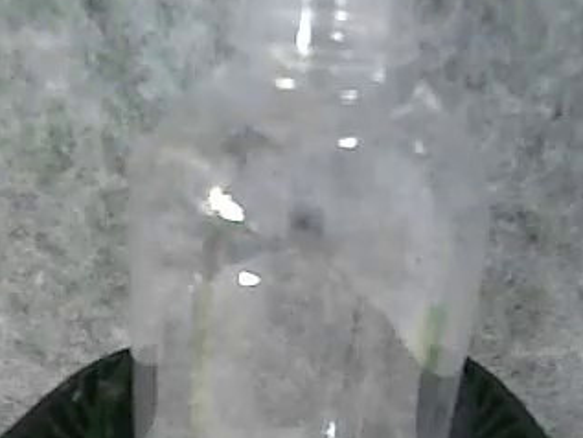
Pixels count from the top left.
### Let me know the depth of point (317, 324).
12 cm

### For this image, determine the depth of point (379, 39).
11 cm

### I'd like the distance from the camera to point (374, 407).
13 cm

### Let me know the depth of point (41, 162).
12 cm

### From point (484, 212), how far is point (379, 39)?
3 cm

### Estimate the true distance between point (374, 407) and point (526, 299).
3 cm

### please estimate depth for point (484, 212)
12 cm

